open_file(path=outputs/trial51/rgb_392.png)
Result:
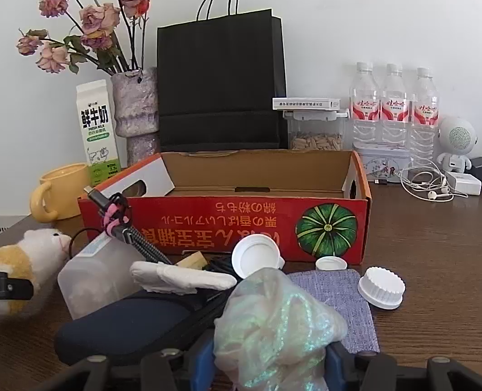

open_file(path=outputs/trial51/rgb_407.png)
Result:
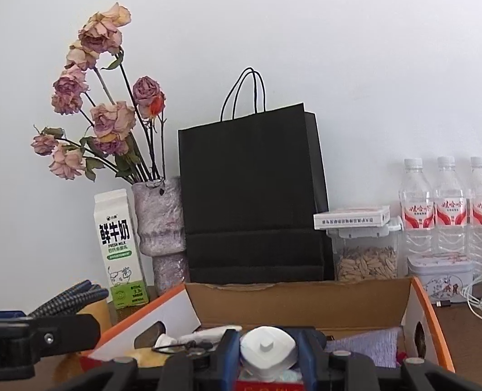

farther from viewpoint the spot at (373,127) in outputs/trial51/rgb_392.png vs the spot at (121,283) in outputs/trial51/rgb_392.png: The spot at (373,127) in outputs/trial51/rgb_392.png
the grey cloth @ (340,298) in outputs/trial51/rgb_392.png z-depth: 0.26 metres
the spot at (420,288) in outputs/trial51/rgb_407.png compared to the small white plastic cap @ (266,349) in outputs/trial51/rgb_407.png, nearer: The small white plastic cap @ (266,349) in outputs/trial51/rgb_407.png
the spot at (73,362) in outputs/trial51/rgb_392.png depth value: 0.15 metres
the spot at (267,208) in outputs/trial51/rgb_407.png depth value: 0.56 metres
